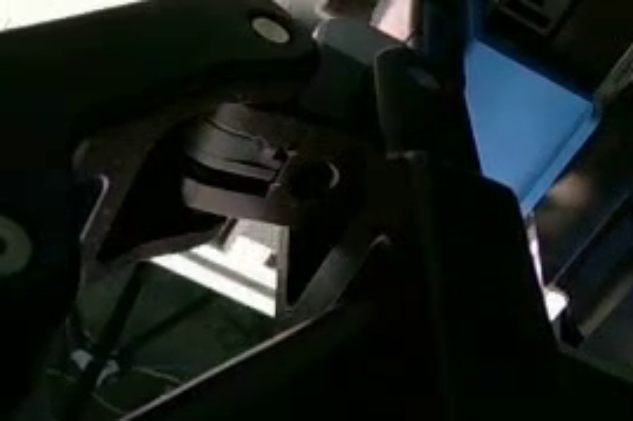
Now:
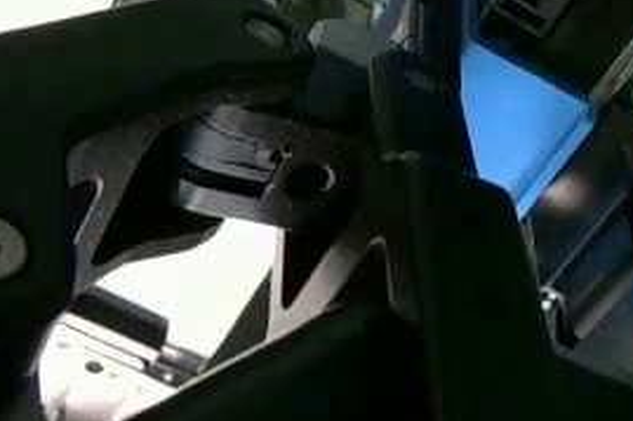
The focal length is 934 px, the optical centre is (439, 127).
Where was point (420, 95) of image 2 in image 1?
on the gripper
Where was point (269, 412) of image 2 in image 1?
on the gripper
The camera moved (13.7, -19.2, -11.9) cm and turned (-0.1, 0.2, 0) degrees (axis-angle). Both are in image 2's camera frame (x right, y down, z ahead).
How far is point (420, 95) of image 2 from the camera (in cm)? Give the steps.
Same point in image 1: it moves with the camera, so can't triangulate
Depth ≈ 11.5 cm
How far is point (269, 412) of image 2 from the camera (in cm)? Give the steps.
Same point in image 1: it moves with the camera, so can't triangulate
Depth ≈ 7.1 cm
